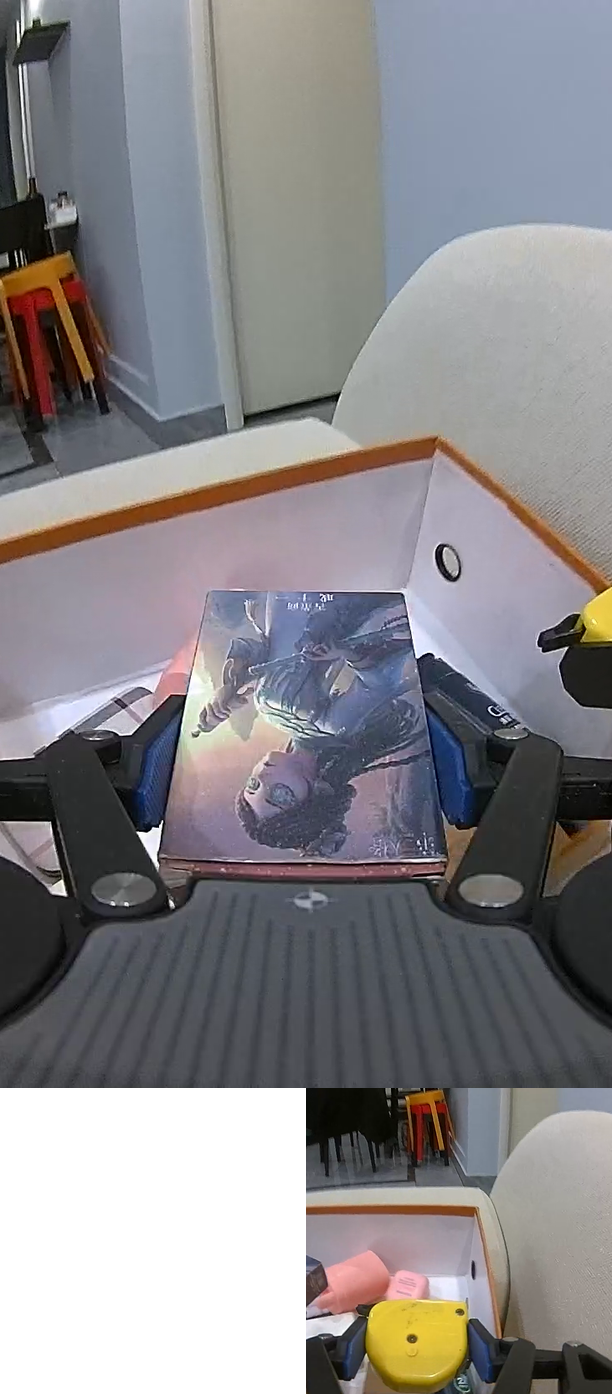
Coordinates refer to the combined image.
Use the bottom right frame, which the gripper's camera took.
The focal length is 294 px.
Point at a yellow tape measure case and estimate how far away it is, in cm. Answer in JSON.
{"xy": [417, 1339], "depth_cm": 11.7}
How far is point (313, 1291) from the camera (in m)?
0.203
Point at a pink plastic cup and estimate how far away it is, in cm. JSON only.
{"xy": [354, 1283], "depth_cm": 33.0}
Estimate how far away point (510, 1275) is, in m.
0.414
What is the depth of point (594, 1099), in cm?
50.6
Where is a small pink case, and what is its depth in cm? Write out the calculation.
Location: (407, 1284)
Edge pixels: (388, 1285), (429, 1284)
Apparent size = √((429 - 388)² + (1285 - 1284)²) = 41 px
Real size ≈ 4.8 cm
Depth = focal length · real size / apparent size = 294 · 4.8 / 41 = 34.4 cm
